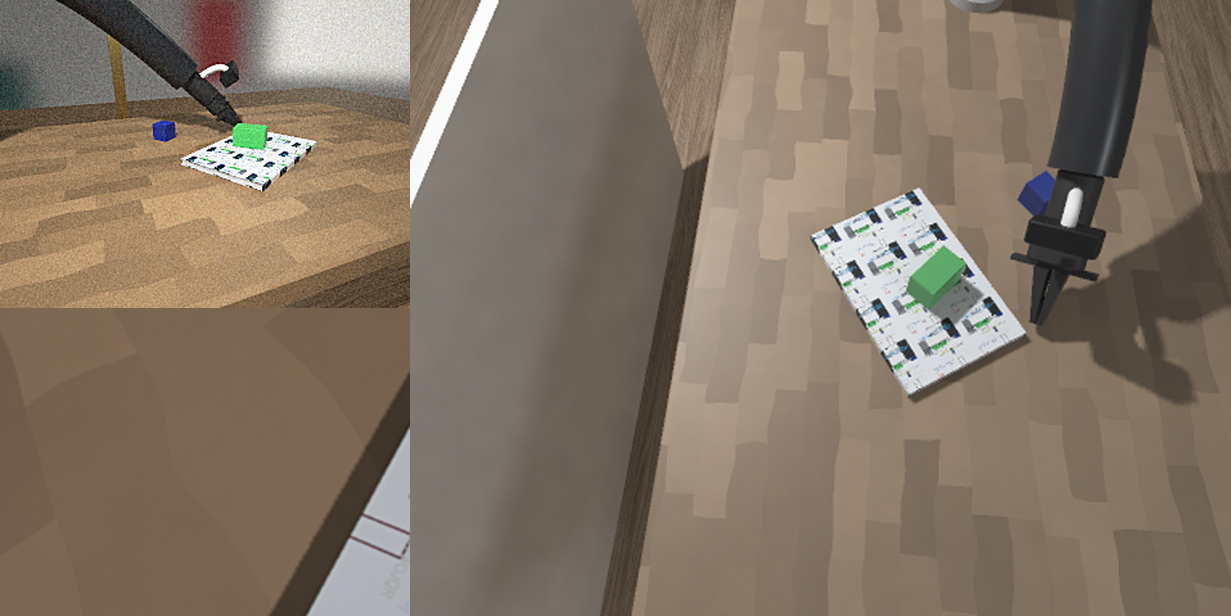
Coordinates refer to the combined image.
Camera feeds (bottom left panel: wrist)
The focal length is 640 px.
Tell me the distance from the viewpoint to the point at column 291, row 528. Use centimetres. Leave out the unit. 13.7
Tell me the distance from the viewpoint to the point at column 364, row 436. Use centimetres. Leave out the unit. 14.4
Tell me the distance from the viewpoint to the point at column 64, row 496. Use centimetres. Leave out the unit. 15.9
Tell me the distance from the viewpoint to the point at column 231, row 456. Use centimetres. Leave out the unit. 15.2
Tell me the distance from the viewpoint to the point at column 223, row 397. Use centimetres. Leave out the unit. 16.2
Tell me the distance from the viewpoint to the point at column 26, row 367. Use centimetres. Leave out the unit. 18.9
